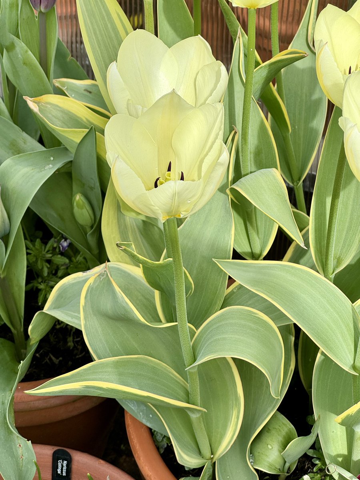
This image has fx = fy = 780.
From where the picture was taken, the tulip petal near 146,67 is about 52.9 cm away.
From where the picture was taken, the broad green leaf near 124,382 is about 59.7 cm away.
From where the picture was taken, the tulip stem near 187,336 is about 57.3 cm away.
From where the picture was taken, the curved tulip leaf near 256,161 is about 69.8 cm away.
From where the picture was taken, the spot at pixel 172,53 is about 52.9 cm away.
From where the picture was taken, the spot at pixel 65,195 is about 78.2 cm away.
